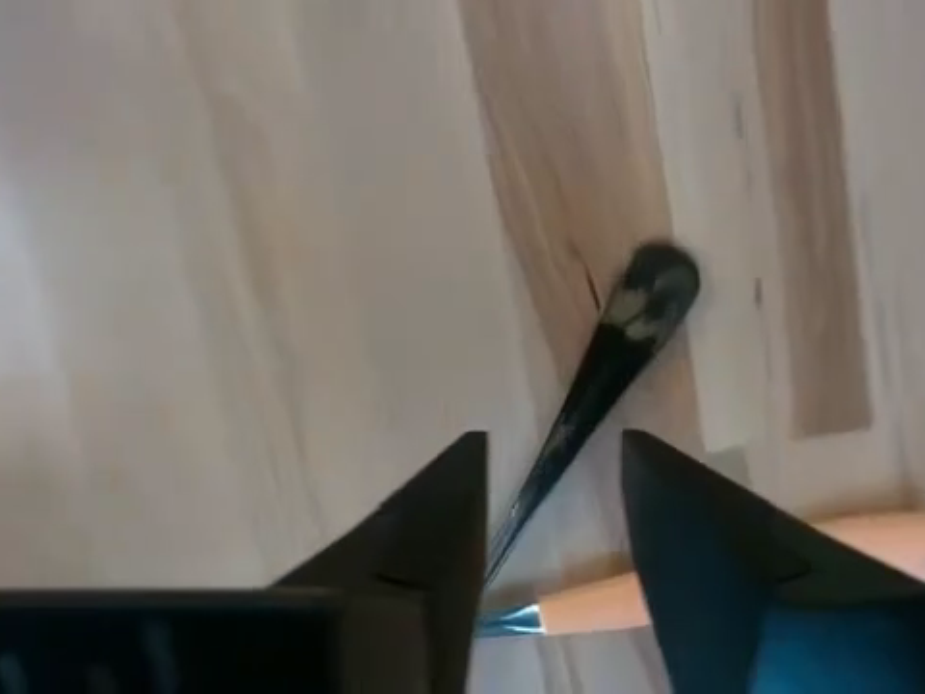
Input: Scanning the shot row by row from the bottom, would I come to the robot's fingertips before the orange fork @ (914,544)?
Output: No.
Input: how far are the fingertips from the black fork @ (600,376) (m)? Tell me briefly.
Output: Distance from the fingertips to the black fork @ (600,376): 0.059m.
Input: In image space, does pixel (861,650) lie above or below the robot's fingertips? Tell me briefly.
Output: Pixel (861,650) appears below the robot's fingertips in the photo.
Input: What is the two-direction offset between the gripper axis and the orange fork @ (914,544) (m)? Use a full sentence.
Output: The horizontal and vertical correction to target the orange fork @ (914,544) is 0.094m right and 0.044m down.
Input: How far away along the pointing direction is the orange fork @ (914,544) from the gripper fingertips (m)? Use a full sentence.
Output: In the gripper's forward direction, the gap from the tips to the orange fork @ (914,544) measures 0.035m.
